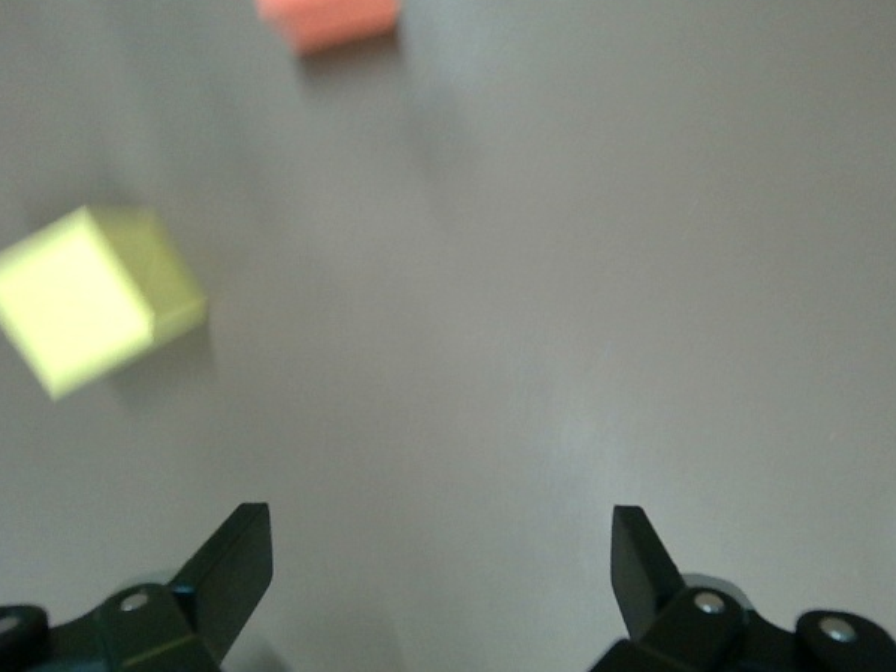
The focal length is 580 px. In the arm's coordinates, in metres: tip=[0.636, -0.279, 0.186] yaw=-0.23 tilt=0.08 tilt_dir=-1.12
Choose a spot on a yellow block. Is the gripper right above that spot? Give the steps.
Yellow block: pixel (94, 291)
Where the gripper would land: (444, 375)
Gap right in the image: about -0.165 m
Gap up in the image: about 0.062 m
Image right, in the arm's axes = (cos(yaw), sin(yaw)) = (cos(-0.23), sin(-0.23)) = (0.974, -0.228)
Image up, in the arm's axes = (-sin(yaw), cos(yaw)) = (0.228, 0.974)
Move = gap right * image right + gap up * image up = -0.165 * (0.974, -0.228) + 0.062 * (0.228, 0.974) = (-0.147, 0.098) m
Target = tip + move = (0.636, -0.279) + (-0.147, 0.098) = (0.489, -0.181) m
Length of the move = sqrt((-0.147)^2 + 0.098^2) = 0.177 m
Lined up (within 0.02 m)? 0.177 >= 0.02, so no
